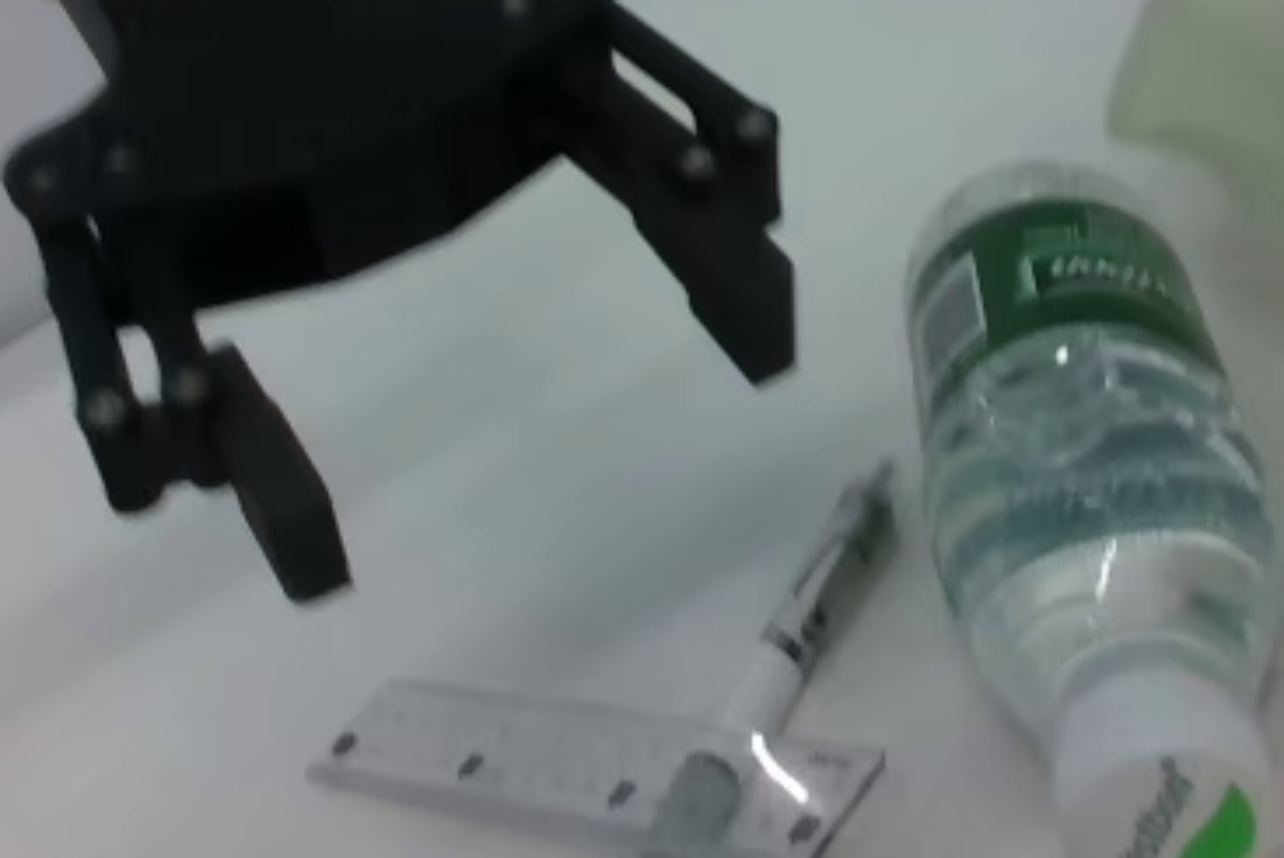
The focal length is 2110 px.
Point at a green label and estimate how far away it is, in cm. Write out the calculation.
Pixel: (1037, 267)
Edges: (915, 326), (1183, 274)
Span in the image = sqrt((1183 - 915)**2 + (326 - 274)**2) = 273 px
Actual span ~ 5.3 cm
Depth = focal length * actual span / span in the image = 2110 * 5.3 / 273 = 41.0 cm
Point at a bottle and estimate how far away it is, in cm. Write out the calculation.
Pixel: (1100, 523)
Edges: (946, 593), (1262, 480)
Span in the image = sqrt((1262 - 946)**2 + (593 - 480)**2) = 336 px
Actual span ~ 5.7 cm
Depth = focal length * actual span / span in the image = 2110 * 5.7 / 336 = 35.8 cm
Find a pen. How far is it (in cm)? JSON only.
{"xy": [704, 800], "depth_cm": 39.1}
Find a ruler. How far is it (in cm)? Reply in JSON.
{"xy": [572, 768], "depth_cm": 42.5}
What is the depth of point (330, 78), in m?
0.312
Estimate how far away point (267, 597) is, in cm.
55.2
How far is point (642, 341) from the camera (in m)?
0.589
